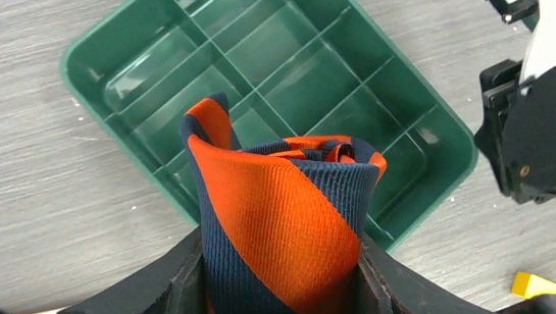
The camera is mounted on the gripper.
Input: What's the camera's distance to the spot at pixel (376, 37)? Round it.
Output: Around 40 centimetres.
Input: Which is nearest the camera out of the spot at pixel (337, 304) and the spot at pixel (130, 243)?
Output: That would be the spot at pixel (337, 304).
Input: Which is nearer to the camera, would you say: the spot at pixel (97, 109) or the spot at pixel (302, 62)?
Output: The spot at pixel (97, 109) is nearer the lens.
